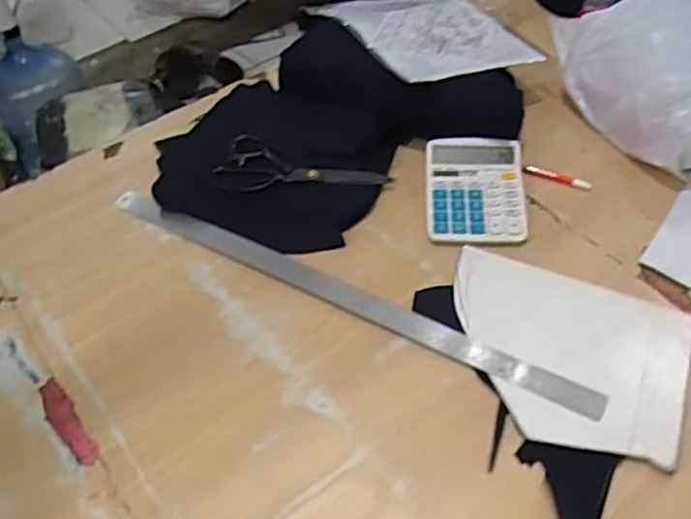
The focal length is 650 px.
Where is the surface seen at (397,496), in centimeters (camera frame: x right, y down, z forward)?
(4.7, 21.4, 59.0)

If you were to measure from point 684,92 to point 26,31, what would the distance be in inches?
91.87

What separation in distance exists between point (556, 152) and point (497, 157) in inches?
3.90

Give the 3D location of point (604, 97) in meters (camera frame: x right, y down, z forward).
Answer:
(0.343, -0.215, 0.863)

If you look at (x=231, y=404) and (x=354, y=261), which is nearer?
(x=231, y=404)

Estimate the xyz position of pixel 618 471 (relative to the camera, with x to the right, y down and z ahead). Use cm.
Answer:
(24.9, 19.3, 59.4)

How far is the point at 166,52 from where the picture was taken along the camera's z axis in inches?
94.91

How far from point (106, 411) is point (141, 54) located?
78.21 inches

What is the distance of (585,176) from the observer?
0.837 meters

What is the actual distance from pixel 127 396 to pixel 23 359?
0.136m

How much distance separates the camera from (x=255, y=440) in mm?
632

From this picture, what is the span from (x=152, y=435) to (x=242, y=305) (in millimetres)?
171

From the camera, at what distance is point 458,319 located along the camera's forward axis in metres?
0.705

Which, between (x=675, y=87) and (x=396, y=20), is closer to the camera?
(x=675, y=87)

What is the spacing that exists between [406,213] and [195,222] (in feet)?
0.870

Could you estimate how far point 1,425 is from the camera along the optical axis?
0.660 meters

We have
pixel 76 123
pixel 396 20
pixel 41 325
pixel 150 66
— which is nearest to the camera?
pixel 41 325

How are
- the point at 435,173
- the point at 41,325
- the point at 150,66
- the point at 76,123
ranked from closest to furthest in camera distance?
1. the point at 41,325
2. the point at 435,173
3. the point at 76,123
4. the point at 150,66

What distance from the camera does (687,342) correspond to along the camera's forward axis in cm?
67.0

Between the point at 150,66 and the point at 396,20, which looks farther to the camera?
the point at 150,66

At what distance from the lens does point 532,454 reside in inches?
23.93

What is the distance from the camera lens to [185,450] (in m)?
0.629

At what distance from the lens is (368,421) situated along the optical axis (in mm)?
636
